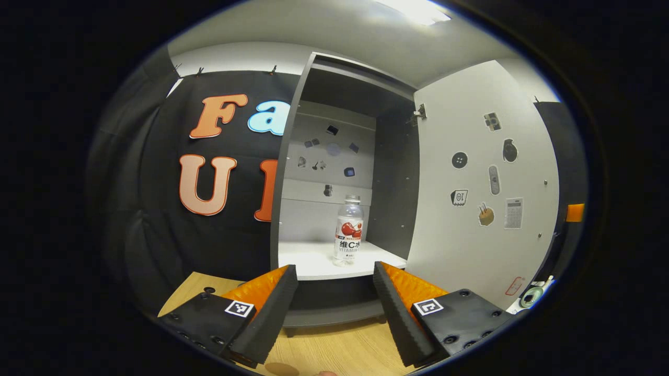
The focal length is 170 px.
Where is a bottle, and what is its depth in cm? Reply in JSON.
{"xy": [349, 217], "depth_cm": 38.3}
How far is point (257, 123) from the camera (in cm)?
69.4
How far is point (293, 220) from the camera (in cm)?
55.6
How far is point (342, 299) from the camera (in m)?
0.434
